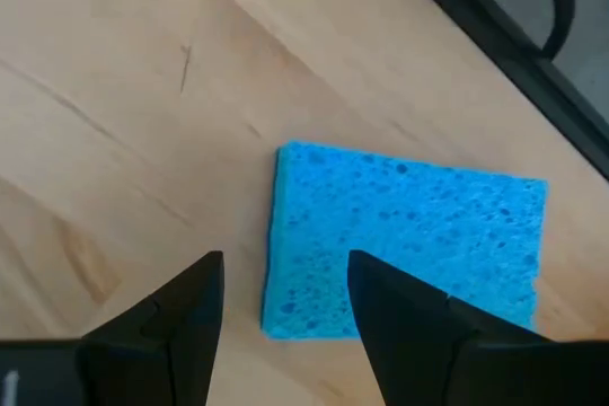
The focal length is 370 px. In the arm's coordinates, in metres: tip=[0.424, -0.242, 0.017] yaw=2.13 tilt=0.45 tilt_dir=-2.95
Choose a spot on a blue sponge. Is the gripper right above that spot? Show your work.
Blue sponge: at (447, 221)
Spot straight below the gripper: (286, 268)
Error right in the picture ≈ 0.058 m
Error up in the picture ≈ 0.014 m
Picture right, in the arm's axes = (cos(yaw), sin(yaw)) = (cos(2.13), sin(2.13)) = (-0.531, 0.848)
Picture up, in the arm's axes = (-sin(yaw), cos(yaw)) = (-0.848, -0.531)
Move = error right × picture right + error up × picture up = 0.058 × (-0.531, 0.848) + 0.014 × (-0.848, -0.531) = (-0.043, 0.042) m
New position = tip + move = (0.424, -0.242) + (-0.043, 0.042) = (0.381, -0.200) m
Distance to move = √((-0.043)² + 0.042²) = 0.060 m
Lined up (within 0.02 m)? 0.060 ≥ 0.02, so no
